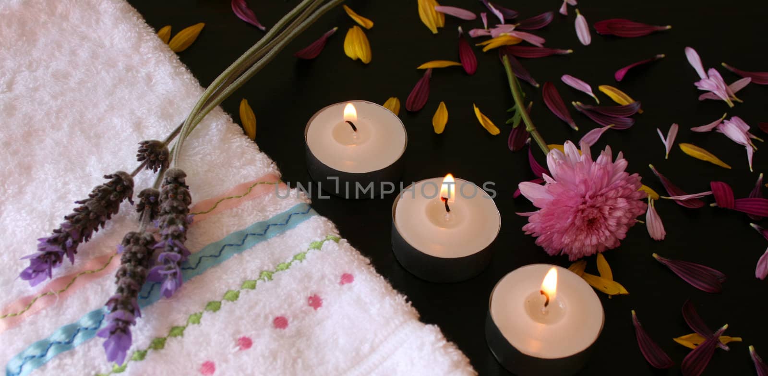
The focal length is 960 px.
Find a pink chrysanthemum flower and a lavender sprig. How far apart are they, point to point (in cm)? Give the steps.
Pink chrysanthemum flower: at (583, 203), depth ≈ 32.0 cm
Lavender sprig: at (126, 294), depth ≈ 28.6 cm
Gap across the image ≈ 14.5 cm
Depth gap = 32.0 − 28.6 = 3.4 cm
Straight-line distance = √(gap across the image² + depth gap²) = √(14.5² + 3.4²) = 14.9 cm
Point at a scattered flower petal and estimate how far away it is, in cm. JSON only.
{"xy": [626, 28], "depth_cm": 41.8}
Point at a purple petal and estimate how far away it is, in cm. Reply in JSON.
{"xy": [695, 273], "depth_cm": 33.9}
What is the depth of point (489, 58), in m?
0.402
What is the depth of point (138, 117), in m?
0.354
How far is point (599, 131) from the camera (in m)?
0.376
